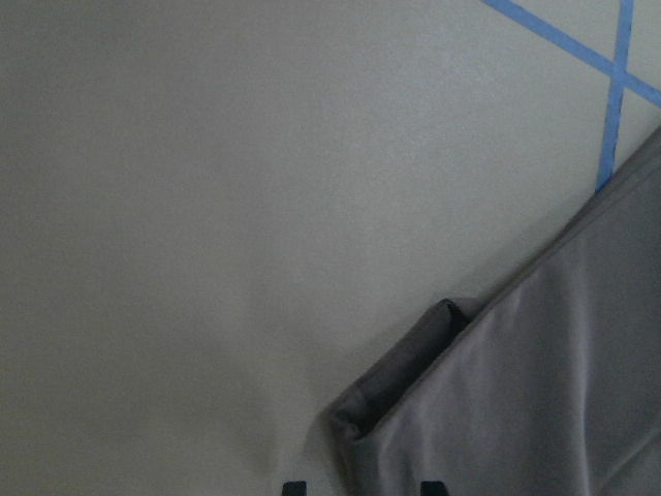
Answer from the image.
Give me the depth of the spot at (570, 63). Give it in inches. Reply in plain English.
I'd estimate 9.9 in.
Which is nearer to us in this shot, the spot at (321, 361) or the spot at (516, 340)? Reply in plain English.
The nearer one is the spot at (321, 361).
I need to know: is the spot at (480, 305) over 20 in from the camera?
no
